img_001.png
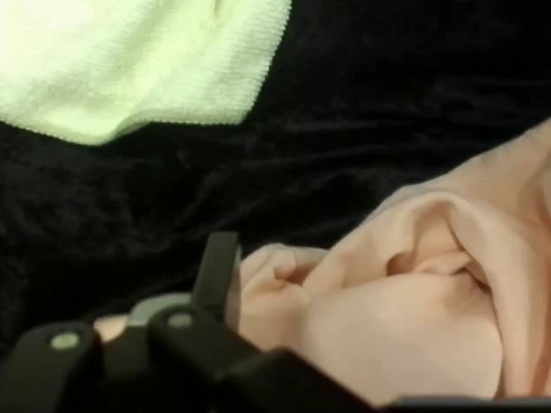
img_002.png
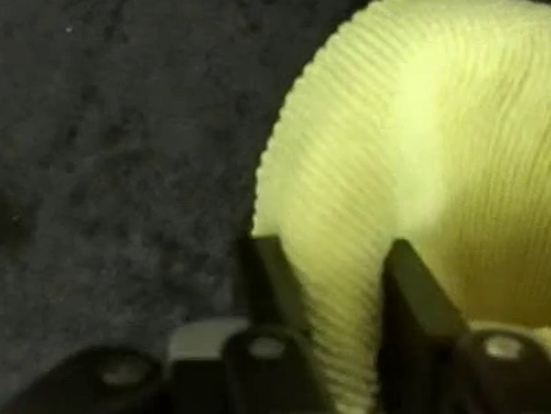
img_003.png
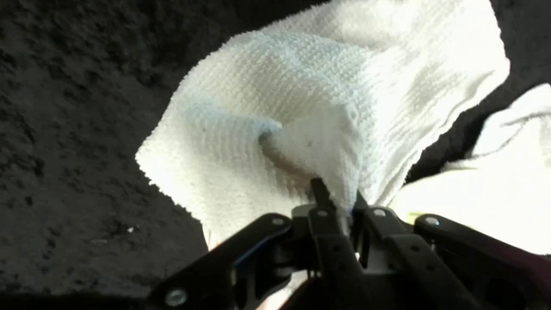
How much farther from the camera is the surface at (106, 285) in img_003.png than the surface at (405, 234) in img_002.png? 5.6 inches
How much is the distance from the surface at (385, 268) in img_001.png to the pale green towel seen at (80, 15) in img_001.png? About 6.1 inches
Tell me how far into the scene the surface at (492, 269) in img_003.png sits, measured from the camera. About 4.0 inches
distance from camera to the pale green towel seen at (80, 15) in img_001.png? About 10.1 inches
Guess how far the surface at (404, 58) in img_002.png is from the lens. About 6.6 inches
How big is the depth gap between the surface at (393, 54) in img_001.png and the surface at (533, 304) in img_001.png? About 1.6 inches
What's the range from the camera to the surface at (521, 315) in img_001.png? About 8.4 inches
